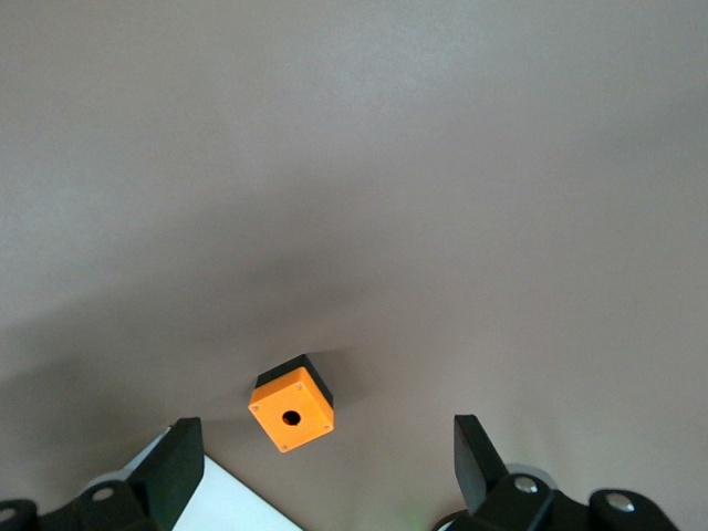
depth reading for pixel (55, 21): 414 millimeters
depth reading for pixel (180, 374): 544 millimeters
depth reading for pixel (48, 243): 484 millimeters
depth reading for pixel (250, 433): 577 millimeters
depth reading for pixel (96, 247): 488 millimeters
